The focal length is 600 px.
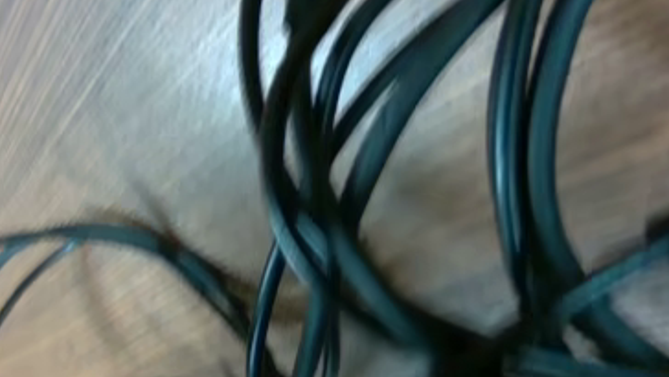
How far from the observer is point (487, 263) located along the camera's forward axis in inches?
5.45

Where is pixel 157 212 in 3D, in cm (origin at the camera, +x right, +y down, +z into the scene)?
(-6.2, 0.8, 20.4)

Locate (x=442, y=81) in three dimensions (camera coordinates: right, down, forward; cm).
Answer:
(2.3, -2.3, 13.2)

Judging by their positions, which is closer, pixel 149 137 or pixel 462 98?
pixel 462 98

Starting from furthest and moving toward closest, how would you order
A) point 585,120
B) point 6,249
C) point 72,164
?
1. point 6,249
2. point 72,164
3. point 585,120

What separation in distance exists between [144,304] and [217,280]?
0.163ft

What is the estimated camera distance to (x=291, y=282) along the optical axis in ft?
0.581

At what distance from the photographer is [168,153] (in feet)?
0.628

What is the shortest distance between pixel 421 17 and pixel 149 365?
182 mm

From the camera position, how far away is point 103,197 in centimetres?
22.0

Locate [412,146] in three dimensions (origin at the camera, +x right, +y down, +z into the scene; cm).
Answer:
(1.8, -1.0, 14.0)

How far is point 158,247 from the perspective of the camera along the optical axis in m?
0.207

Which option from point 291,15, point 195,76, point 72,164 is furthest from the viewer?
point 72,164

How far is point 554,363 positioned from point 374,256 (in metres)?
0.049

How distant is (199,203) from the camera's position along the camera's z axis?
19.0 cm

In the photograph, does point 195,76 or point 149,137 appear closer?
point 195,76

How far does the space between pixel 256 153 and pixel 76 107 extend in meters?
0.086

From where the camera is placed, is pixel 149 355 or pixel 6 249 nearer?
pixel 149 355

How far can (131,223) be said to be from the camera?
0.215 meters

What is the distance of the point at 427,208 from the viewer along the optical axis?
143 mm

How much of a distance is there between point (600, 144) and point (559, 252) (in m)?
0.023

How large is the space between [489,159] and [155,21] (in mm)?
107

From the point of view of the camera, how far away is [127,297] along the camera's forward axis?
23.3 cm
